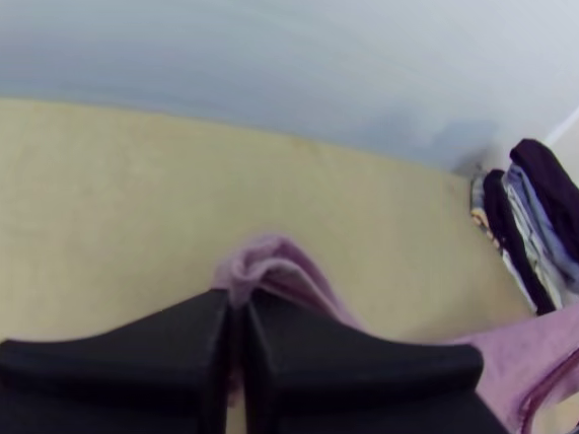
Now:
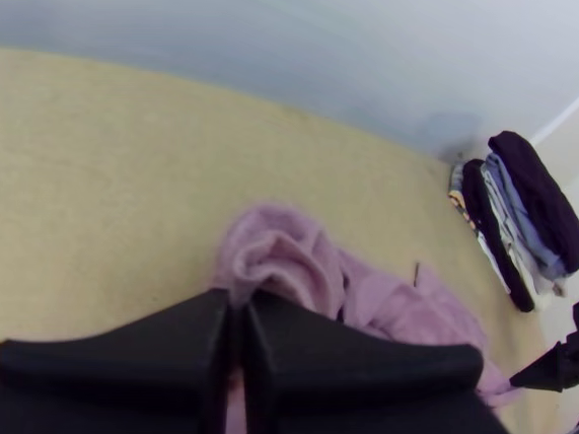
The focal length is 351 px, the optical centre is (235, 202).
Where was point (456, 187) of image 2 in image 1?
[478, 204]
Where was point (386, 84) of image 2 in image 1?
[398, 99]
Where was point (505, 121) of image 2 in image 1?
[519, 124]
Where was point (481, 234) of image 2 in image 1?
[505, 252]
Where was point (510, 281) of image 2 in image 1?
[537, 299]
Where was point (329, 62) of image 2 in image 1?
[335, 80]
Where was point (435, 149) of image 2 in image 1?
[451, 162]
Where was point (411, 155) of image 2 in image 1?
[429, 174]
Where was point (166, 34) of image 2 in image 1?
[152, 64]
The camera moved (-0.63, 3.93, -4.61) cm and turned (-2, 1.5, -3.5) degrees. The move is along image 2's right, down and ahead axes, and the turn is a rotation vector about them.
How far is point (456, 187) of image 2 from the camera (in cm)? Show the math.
Same point in image 1: (478, 204)
Lens distortion: too large to triangulate
Depth ≈ 55.5 cm
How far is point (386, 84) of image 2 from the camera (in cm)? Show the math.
Same point in image 1: (398, 99)
Lens distortion: too large to triangulate
Depth ≈ 54.7 cm
